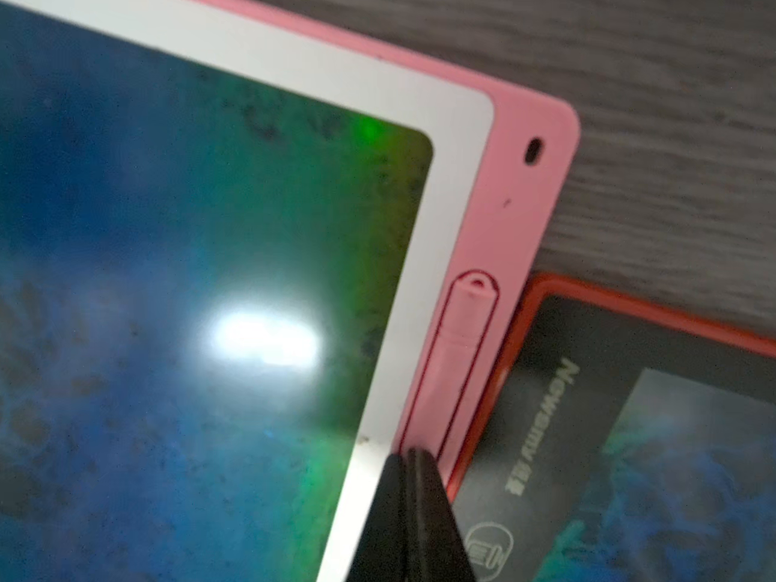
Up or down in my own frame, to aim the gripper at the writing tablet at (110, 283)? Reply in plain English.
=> In the gripper's frame, pointing straight at the writing tablet at (110, 283) requires the gripper to move up.
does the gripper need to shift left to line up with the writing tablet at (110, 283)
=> yep
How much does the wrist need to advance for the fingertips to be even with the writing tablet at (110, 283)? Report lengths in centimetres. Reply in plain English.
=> Ignoring sideways offset, the writing tablet at (110, 283) is ahead of the fingertips along the tool axis by 0.7cm.
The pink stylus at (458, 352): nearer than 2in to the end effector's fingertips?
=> yep
